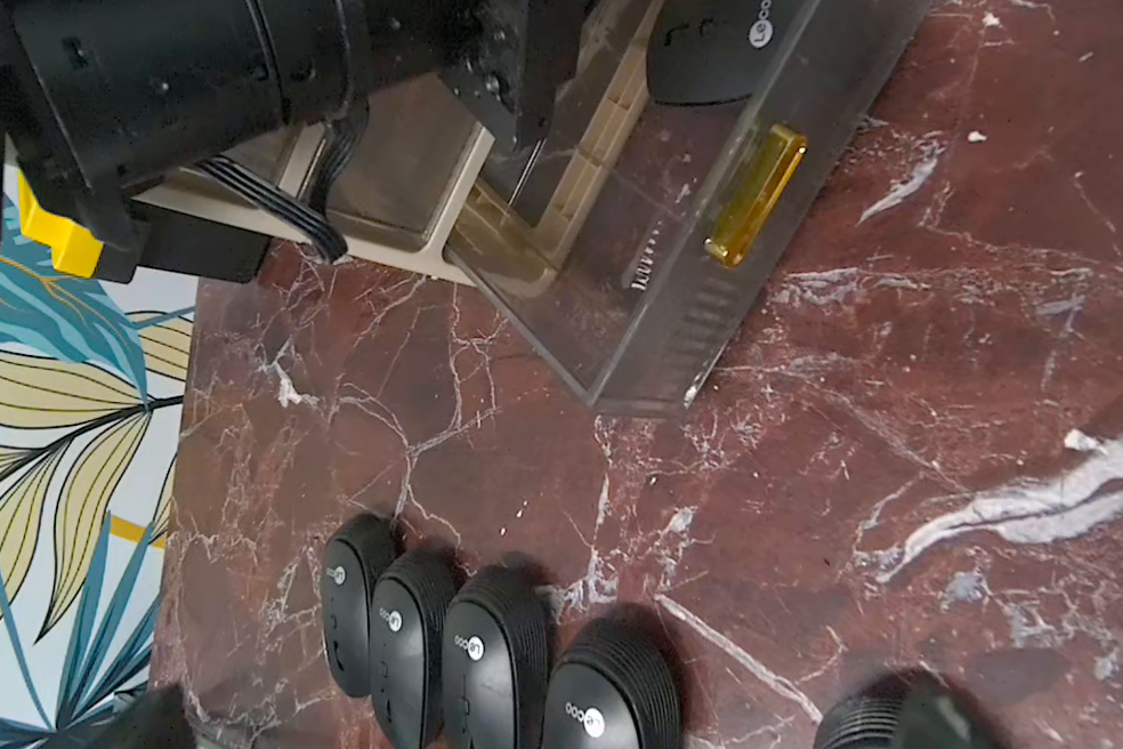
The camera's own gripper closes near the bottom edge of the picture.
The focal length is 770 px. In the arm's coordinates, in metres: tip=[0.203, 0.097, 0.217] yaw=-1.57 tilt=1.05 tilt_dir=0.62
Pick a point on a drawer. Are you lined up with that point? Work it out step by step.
Drawer: at (717, 315)
Spot straight below the gripper: (1027, 634)
Offset right in the image ≈ -0.086 m
Offset up in the image ≈ 0.107 m
Image right, in the arm's axes = (cos(yaw), sin(yaw)) = (cos(-1.57), sin(-1.57)) = (0.001, -1.000)
Image up, in the arm's axes = (-sin(yaw), cos(yaw)) = (1.000, 0.001)
Move = offset right × image right + offset up × image up = -0.086 × (0.001, -1.000) + 0.107 × (1.000, 0.001) = (0.107, 0.086) m
New position = tip + move = (0.203, 0.097) + (0.107, 0.086) = (0.310, 0.183) m
Distance to move = √(0.107² + 0.086²) = 0.137 m
Lined up (within 0.02 m)? 0.137 ≥ 0.02, so no
